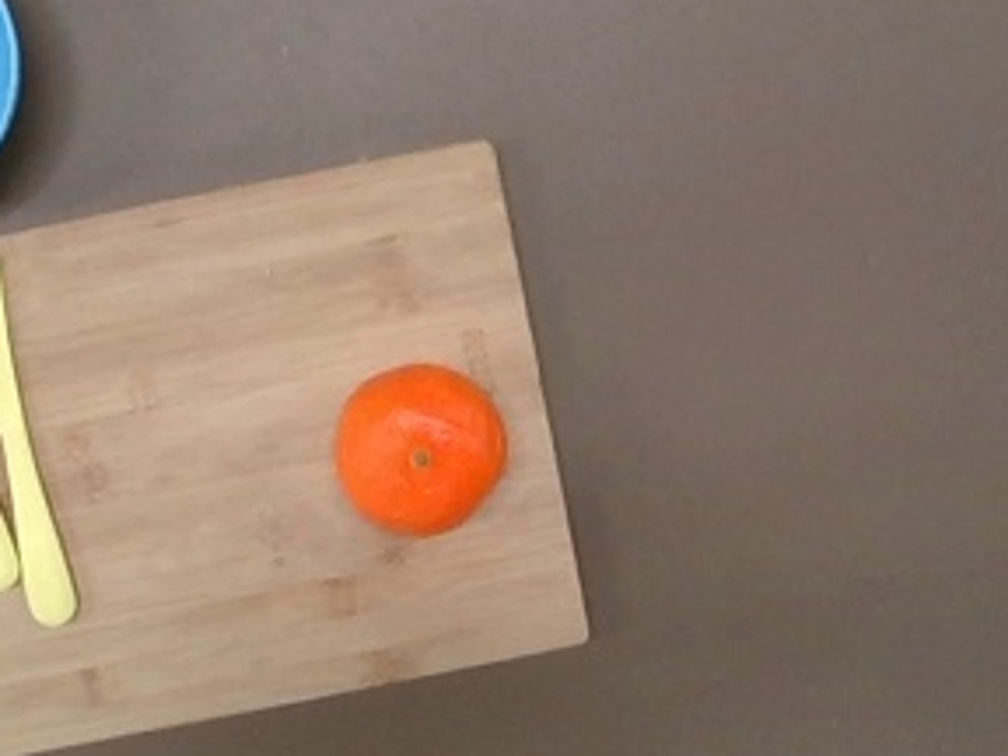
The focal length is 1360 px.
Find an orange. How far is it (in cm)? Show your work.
Location: (418, 435)
Endpoints: (337, 449), (505, 449)
Span in the image = 505 - 337 = 168 px
Physical span ≈ 7.1 cm
Distance from the camera = focal length × physical span / span in the image = 1360 × 7.1 / 168 = 57.5 cm
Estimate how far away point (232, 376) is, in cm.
62.0
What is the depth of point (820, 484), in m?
0.640
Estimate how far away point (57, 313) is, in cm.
61.6
